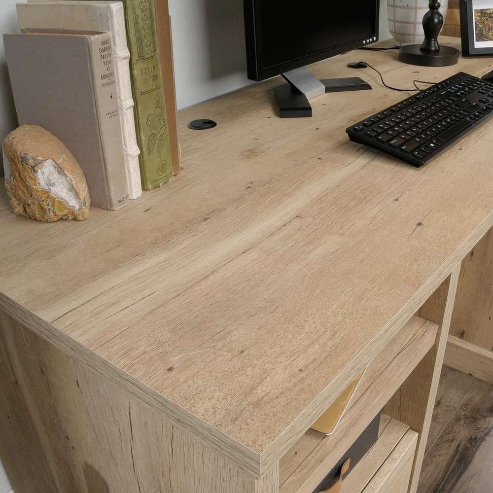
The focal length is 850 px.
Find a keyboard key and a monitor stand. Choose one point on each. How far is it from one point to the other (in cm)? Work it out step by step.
Keyboard key: pixel (455, 130), depth ≈ 177.0 cm
Monitor stand: pixel (309, 90), depth ≈ 204.8 cm
Gap in the image plane ≈ 31.3 cm
Depth gap = 204.8 - 177.0 = 27.8 cm
Distance = √(gap in the image plane² + depth gap²) = √(31.3² + 27.8²) = 41.9 cm
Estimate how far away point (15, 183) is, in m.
1.490
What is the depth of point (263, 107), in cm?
201.6
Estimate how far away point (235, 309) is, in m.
1.318
